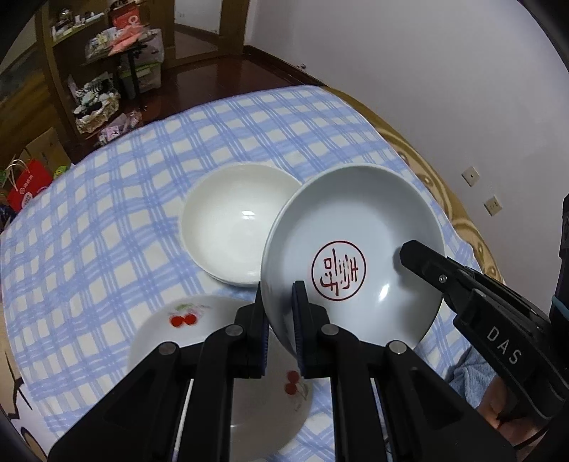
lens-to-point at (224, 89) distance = 47.7 inches
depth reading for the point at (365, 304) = 5.4 inches
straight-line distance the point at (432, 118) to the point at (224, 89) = 50.3 inches
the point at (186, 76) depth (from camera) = 48.9 inches
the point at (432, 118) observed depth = 32.5 inches
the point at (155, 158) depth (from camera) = 11.8 inches
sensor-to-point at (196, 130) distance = 13.0 inches
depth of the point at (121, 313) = 7.7 inches
